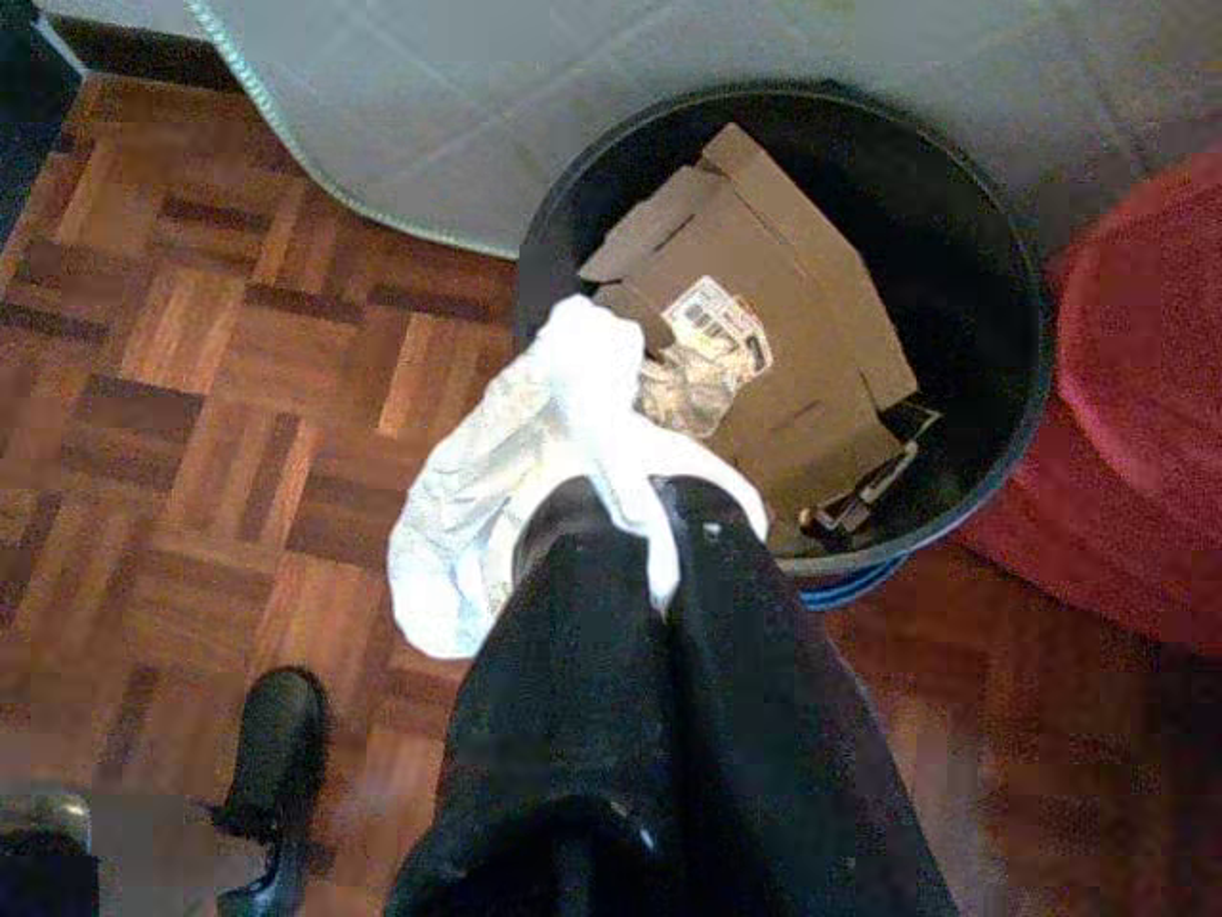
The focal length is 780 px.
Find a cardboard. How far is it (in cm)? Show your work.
Location: (728, 220)
Edge pixels: (656, 193), (880, 467)
Apparent span = sqrt((880 - 656)**2 + (467 - 193)**2) = 354 px
Real span ~ 22.1 cm
Depth = focal length * real span / apparent span = 780 * 22.1 / 354 = 48.7 cm
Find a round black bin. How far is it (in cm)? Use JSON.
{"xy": [940, 243], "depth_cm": 46.6}
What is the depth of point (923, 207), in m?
0.459
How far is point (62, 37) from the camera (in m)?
0.804
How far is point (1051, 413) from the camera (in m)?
0.424
